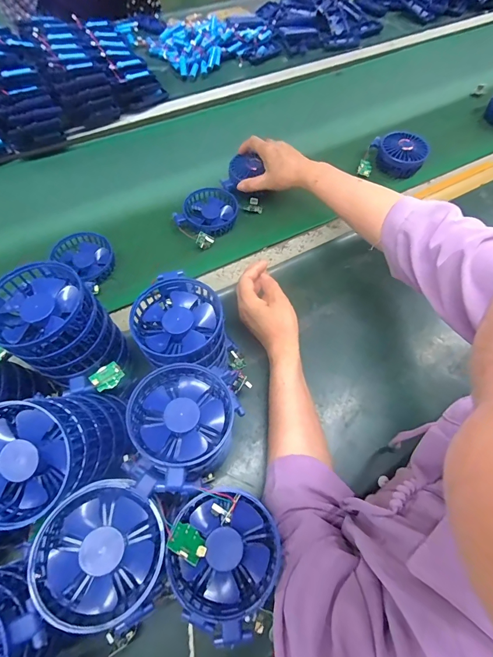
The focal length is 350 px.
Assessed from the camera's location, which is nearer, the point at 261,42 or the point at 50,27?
the point at 50,27

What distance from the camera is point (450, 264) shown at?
36.9cm

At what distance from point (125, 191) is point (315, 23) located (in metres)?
0.64

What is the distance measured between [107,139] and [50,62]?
17.2cm

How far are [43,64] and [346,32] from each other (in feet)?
2.30

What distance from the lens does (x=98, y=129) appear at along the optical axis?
26.77 inches

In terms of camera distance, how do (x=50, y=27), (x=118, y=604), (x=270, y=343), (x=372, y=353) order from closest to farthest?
(x=118, y=604), (x=270, y=343), (x=372, y=353), (x=50, y=27)

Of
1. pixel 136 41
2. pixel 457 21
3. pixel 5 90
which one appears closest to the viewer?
pixel 5 90

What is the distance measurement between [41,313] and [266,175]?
1.300 ft

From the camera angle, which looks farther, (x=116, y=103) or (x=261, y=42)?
(x=261, y=42)

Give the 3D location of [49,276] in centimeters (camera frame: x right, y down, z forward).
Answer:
(-19.0, -5.0, 33.5)

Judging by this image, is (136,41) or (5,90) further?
(136,41)

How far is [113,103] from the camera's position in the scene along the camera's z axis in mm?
679

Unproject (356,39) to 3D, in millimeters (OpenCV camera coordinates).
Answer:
(272, -712, 859)

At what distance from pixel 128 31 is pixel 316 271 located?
2.605 feet

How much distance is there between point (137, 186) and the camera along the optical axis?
28.92 inches

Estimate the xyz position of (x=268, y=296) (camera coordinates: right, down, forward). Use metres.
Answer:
(0.028, -0.041, 0.452)

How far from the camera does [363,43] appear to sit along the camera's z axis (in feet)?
2.82

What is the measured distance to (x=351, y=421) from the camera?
0.46 metres

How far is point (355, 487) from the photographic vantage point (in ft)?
1.43

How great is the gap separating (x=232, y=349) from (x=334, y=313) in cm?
17.2

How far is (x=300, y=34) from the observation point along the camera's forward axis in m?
0.83

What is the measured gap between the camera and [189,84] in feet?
2.53
